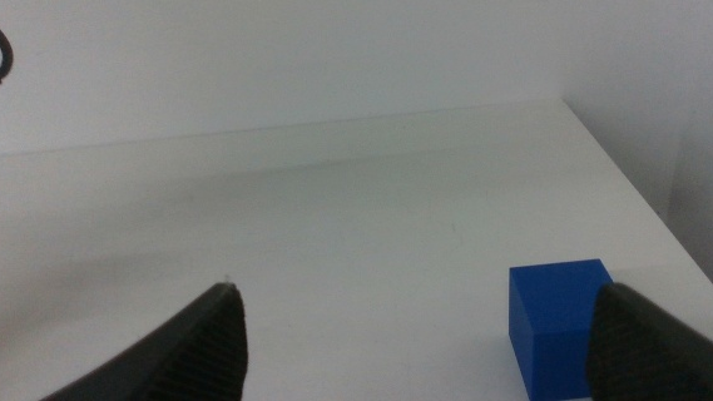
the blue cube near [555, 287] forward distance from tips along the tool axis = 15 centimeters.
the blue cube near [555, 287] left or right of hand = Right.
